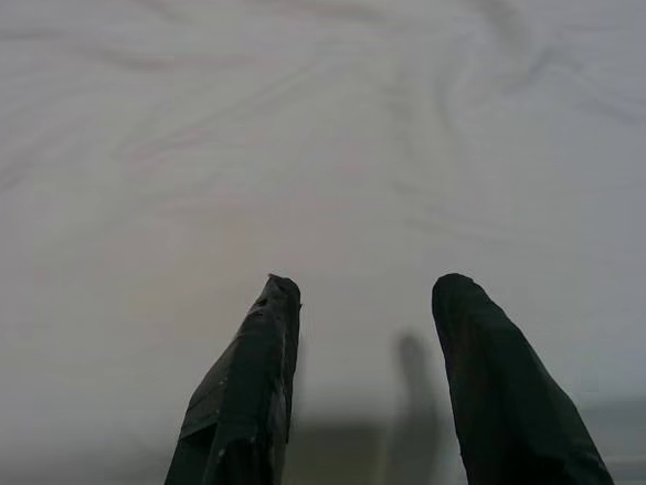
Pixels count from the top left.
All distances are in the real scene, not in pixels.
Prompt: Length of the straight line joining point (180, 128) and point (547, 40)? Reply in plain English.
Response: Between point (180, 128) and point (547, 40), the distance is 19.4 centimetres.

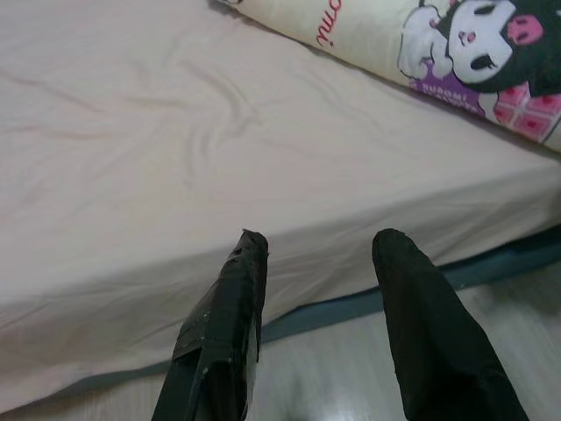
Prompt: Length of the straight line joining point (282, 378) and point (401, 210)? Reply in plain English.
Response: Between point (282, 378) and point (401, 210), the distance is 47.4 centimetres.

